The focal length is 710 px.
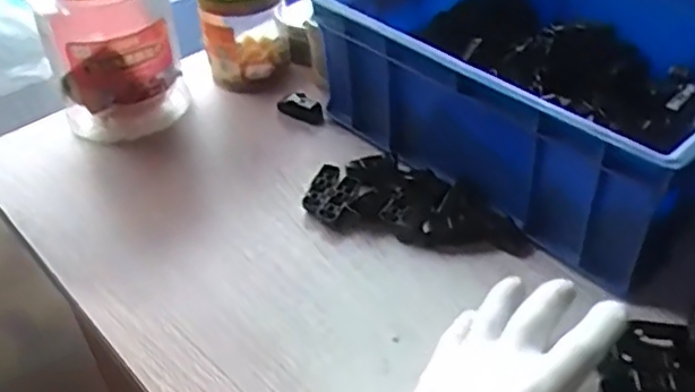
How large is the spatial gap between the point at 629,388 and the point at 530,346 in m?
0.080

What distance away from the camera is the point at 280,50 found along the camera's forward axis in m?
0.748

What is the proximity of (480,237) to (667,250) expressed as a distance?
132mm

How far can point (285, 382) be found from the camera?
1.529 ft

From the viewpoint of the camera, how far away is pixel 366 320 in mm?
501

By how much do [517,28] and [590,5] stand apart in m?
0.071

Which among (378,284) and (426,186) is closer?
(378,284)

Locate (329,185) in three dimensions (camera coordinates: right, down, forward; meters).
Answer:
(-0.015, -0.009, 0.584)

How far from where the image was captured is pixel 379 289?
52.2 cm

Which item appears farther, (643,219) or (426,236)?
(426,236)

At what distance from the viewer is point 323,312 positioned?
510mm

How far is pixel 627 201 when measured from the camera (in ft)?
1.513

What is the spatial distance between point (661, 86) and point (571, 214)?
19.9 cm

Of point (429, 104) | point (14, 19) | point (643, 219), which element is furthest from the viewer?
point (14, 19)

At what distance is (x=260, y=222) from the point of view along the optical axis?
0.583 meters

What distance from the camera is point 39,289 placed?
113.2 cm

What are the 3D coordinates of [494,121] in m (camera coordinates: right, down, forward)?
(0.109, -0.055, 0.526)

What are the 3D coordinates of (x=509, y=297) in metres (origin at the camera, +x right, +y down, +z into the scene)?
(0.105, 0.065, 0.454)

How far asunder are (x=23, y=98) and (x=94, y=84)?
438 mm

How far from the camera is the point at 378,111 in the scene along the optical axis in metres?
0.635

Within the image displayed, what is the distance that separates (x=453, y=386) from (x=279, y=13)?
50.1cm

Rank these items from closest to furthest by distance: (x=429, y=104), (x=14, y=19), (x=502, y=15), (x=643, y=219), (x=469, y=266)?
(x=643, y=219) < (x=469, y=266) < (x=429, y=104) < (x=502, y=15) < (x=14, y=19)

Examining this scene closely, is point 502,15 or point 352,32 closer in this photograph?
point 352,32
